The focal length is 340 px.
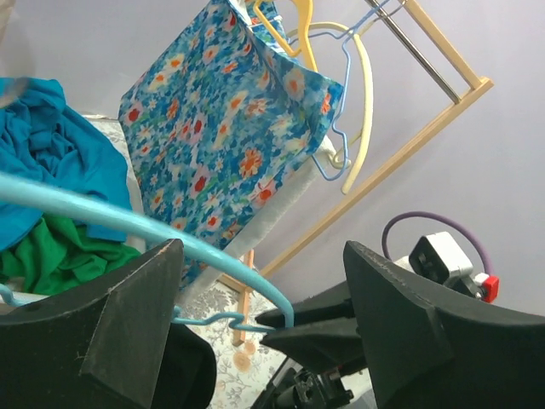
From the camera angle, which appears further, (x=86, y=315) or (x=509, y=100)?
(x=509, y=100)

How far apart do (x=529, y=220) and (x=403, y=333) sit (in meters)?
0.72

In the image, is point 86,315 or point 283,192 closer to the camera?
point 86,315

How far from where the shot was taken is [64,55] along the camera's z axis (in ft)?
2.09

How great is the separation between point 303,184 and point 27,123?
1.120 ft

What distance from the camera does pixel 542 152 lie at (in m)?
0.60

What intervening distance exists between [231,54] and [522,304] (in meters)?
0.73

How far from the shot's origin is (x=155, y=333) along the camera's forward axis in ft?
0.38

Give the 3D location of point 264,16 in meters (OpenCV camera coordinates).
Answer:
(-0.002, -0.275, 0.477)

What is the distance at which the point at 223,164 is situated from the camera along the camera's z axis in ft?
1.49

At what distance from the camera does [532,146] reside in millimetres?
606

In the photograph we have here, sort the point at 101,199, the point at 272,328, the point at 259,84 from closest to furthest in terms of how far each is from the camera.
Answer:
the point at 272,328 → the point at 101,199 → the point at 259,84

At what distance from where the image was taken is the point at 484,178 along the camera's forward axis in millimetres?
652

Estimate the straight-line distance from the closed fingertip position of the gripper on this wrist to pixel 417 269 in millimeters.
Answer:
200

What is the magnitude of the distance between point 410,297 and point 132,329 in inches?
3.01

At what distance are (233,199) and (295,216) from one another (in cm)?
44.5

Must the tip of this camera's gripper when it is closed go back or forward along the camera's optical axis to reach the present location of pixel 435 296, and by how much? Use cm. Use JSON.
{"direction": "back", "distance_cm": 6.6}

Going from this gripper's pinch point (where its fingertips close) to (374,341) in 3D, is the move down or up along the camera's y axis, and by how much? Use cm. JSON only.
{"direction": "down", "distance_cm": 2.6}

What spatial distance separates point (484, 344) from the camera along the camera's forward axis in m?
0.05

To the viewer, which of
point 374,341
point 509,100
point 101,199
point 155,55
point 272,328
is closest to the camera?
point 374,341

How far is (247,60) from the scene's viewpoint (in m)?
0.47

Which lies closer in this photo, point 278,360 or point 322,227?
point 322,227

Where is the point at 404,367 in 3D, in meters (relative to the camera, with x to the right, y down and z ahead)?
(0.036, 0.041, 0.085)

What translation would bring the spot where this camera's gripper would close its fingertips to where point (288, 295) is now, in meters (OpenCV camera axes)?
(0.062, 0.215, 0.743)

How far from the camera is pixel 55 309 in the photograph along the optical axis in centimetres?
7.1

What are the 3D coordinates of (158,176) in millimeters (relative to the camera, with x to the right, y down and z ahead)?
(-180, -52, 561)

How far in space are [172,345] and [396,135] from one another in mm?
583
